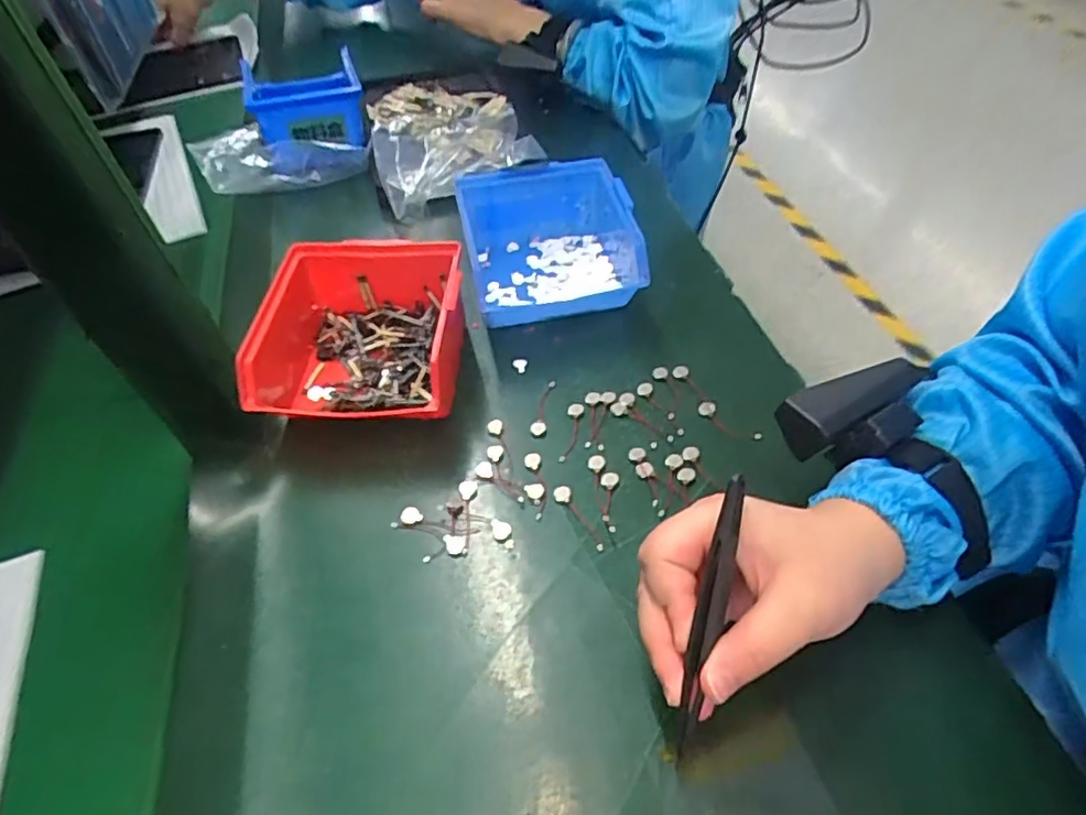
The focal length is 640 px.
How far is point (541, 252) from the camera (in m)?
0.458
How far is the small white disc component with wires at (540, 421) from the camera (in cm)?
42.7
